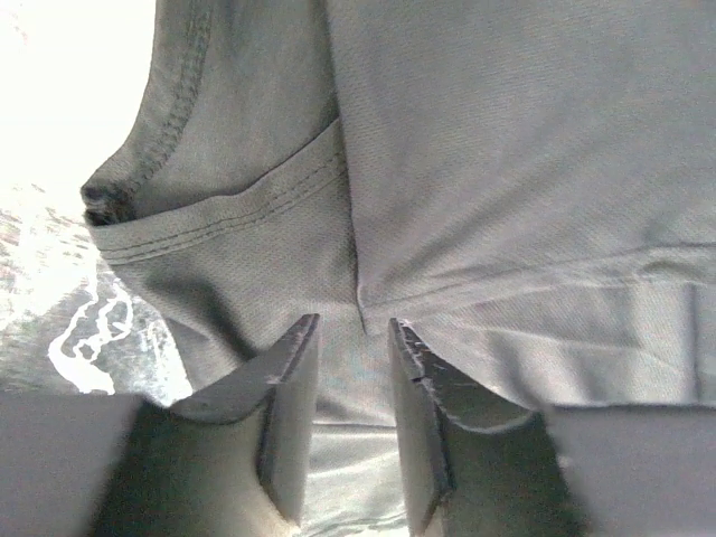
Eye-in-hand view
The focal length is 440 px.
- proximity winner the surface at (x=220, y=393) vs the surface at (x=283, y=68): surface at (x=220, y=393)
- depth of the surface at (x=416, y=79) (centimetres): 11.2
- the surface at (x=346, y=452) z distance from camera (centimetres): 21.6
